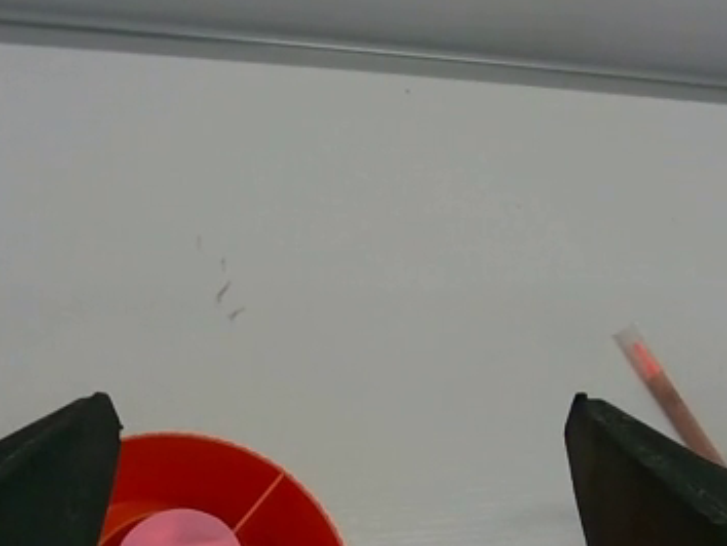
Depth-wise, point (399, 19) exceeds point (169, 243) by 8.5 inches.
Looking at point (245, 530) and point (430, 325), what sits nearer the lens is point (245, 530).
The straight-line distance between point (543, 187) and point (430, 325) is 6.9 inches.
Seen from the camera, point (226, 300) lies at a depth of 19.5 inches.
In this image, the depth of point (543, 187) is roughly 24.6 inches.
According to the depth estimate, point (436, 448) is 18.3 inches from the camera.
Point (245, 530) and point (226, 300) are 7.0 inches apart.
